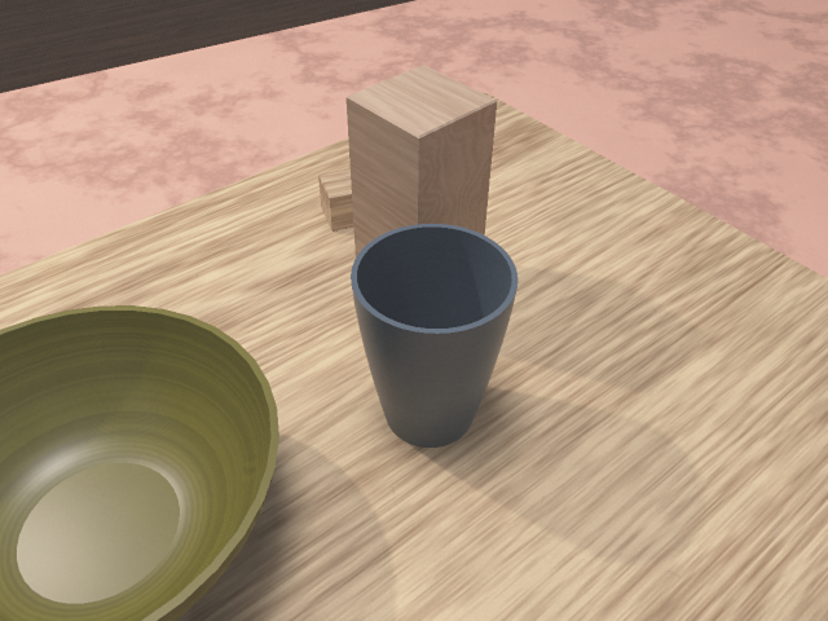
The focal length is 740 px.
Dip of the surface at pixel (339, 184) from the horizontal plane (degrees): 0
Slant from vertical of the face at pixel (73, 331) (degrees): 16
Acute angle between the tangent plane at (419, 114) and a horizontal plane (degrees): 0
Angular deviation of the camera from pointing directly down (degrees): 46
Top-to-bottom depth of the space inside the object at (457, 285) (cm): 8.4
